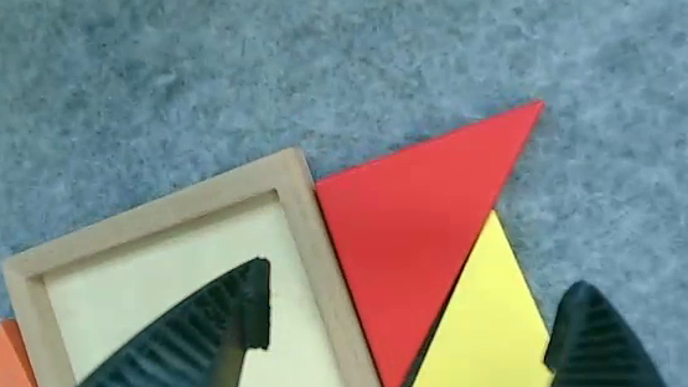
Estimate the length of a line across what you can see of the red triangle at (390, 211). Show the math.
Physical size ≈ 4.6 cm
Opposite edges: (325, 178), (469, 251)
Size in pixels = √((469 - 325)² + (251 - 178)²) = 161 px
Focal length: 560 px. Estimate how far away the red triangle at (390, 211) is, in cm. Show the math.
Depth = focal length × physical size / size in pixels = 560 × 4.6 / 161 = 16.0 cm
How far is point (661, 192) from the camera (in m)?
0.147
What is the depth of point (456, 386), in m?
0.155
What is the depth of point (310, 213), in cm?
17.1
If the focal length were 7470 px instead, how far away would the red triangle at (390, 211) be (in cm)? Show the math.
Depth = focal length × physical size / size in pixels = 7470 × 4.6 / 161 = 213.4 cm
